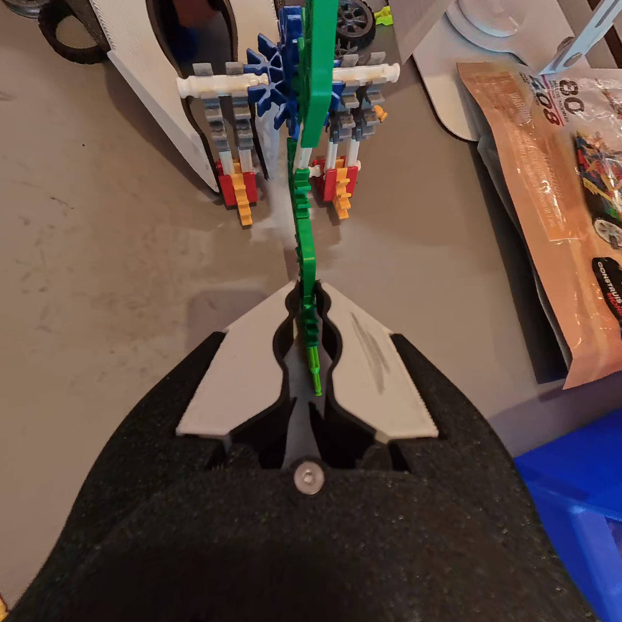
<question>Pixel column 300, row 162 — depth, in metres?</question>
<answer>0.116 m</answer>
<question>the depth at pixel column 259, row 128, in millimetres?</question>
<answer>133 mm</answer>
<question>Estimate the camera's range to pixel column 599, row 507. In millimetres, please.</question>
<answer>105 mm</answer>
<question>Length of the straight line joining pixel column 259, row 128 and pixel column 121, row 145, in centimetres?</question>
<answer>9.7 cm</answer>
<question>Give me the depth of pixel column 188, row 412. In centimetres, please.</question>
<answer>6.8 cm</answer>
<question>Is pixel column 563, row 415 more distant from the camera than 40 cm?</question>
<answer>No</answer>
